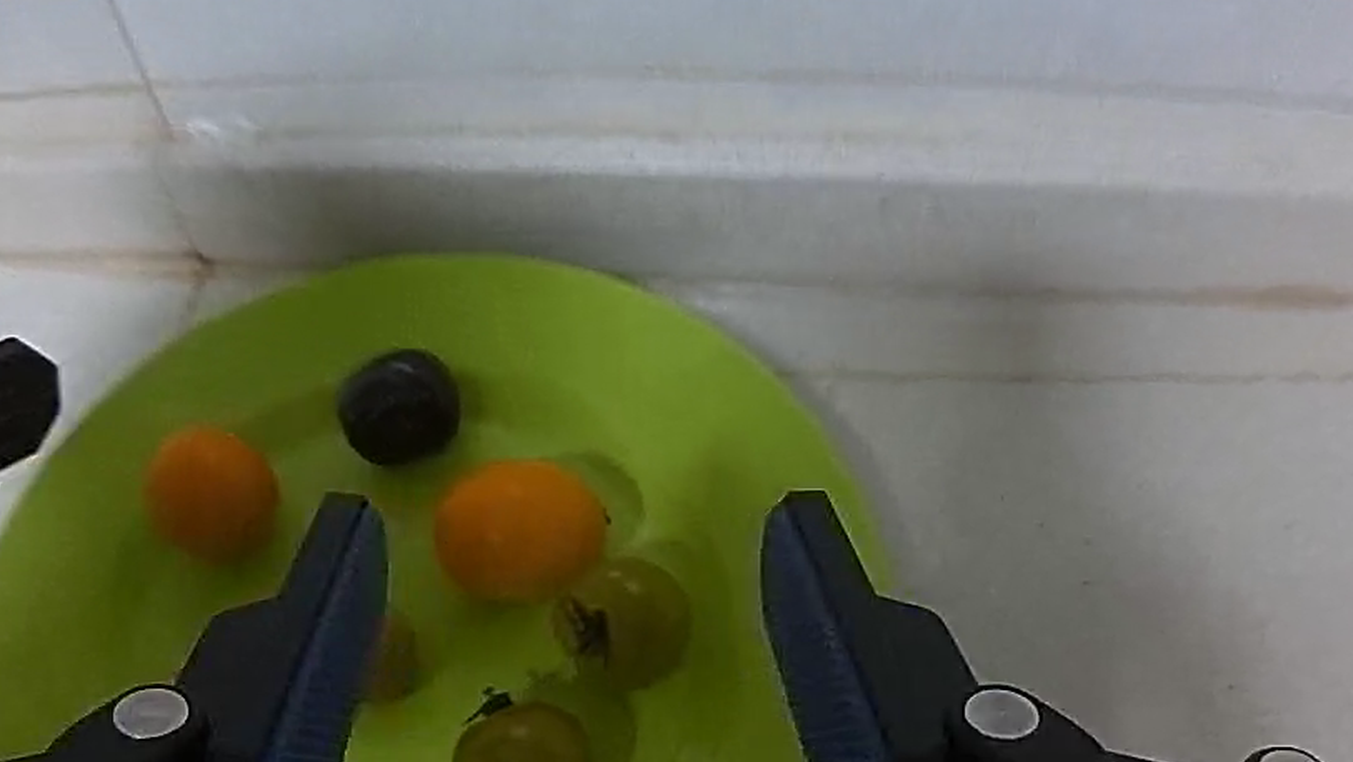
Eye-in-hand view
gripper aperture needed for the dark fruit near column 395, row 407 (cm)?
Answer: About 3.0 centimetres
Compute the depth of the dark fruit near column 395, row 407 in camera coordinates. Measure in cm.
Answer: About 23.8 centimetres
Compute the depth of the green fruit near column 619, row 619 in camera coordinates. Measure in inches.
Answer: About 7.6 inches
